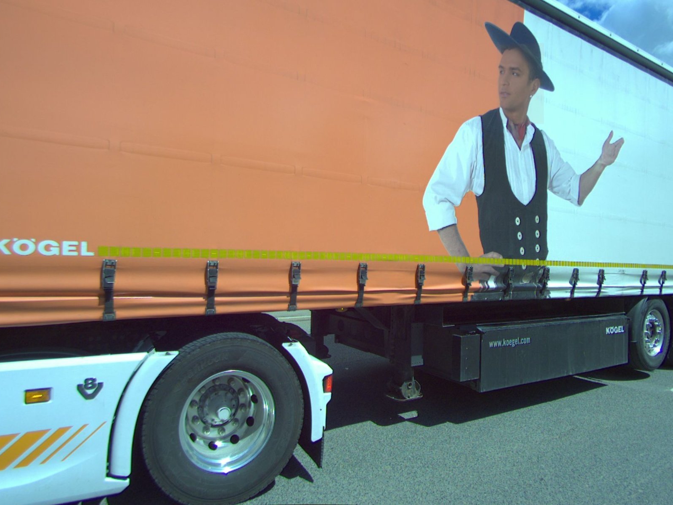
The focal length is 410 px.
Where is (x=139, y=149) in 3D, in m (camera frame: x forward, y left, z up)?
(2.16, 1.05, 0.53)

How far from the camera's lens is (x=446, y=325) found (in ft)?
14.9

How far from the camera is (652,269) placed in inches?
219

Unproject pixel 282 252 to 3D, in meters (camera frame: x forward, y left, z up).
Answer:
(2.59, 0.35, 0.00)

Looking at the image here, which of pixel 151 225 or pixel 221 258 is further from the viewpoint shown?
pixel 221 258

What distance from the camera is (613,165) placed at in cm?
496

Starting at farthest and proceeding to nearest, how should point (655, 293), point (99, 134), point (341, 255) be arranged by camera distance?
point (655, 293) > point (341, 255) > point (99, 134)

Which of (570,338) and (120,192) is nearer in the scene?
(120,192)

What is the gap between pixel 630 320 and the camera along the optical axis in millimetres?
5090

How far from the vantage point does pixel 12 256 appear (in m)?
1.83

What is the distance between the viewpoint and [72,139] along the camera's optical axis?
1.99m

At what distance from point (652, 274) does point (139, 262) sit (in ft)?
20.2

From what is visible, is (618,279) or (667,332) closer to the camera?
(618,279)

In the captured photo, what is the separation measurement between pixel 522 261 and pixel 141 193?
3470 mm

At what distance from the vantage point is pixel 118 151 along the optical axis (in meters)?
2.10

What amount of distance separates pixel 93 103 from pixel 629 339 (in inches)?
238

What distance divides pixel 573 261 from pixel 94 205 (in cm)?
453

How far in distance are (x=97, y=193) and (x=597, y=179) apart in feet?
16.5

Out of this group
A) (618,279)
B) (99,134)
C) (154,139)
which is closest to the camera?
(99,134)

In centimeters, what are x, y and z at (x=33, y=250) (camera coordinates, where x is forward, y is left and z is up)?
(223, 170, 1)

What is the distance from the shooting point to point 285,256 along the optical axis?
8.44 ft

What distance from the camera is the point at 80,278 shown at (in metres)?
2.01

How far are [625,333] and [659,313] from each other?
120 cm
